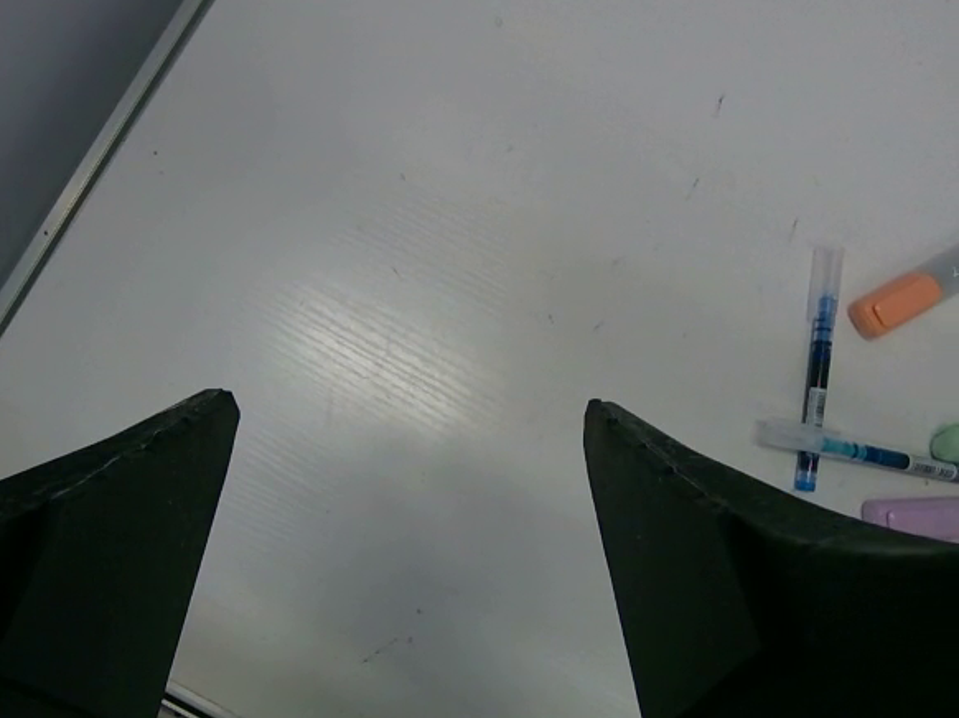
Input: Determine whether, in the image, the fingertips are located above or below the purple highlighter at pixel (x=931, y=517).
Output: The fingertips appear above the purple highlighter at pixel (x=931, y=517) in the image.
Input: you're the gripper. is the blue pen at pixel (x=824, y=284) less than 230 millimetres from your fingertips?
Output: No.
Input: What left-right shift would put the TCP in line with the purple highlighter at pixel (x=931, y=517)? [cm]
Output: Around 27.7 centimetres right.
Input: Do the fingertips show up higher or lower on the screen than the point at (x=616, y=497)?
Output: In the picture, the fingertips appear higher than the point at (x=616, y=497).
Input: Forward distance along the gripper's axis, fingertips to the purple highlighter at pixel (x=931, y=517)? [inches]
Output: Roughly 2.6 inches.
